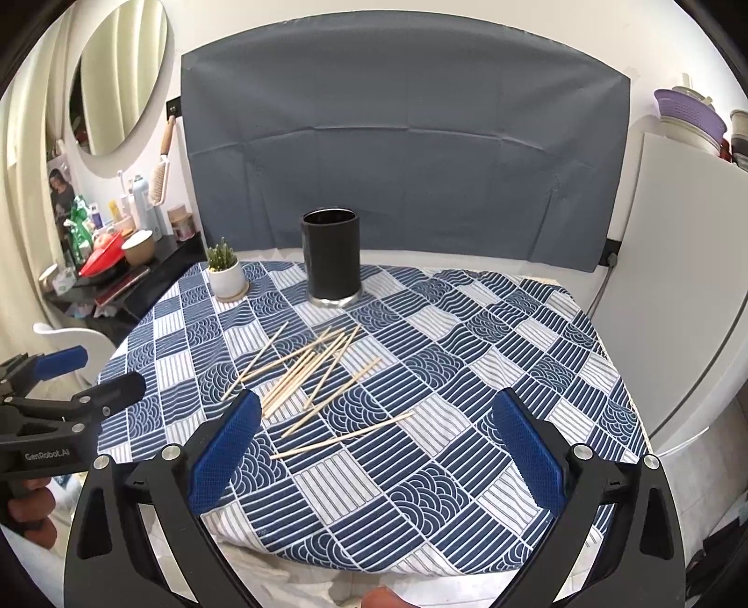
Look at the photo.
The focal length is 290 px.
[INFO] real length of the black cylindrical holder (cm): 18.7
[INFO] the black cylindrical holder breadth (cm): 10.0
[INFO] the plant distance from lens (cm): 51.5
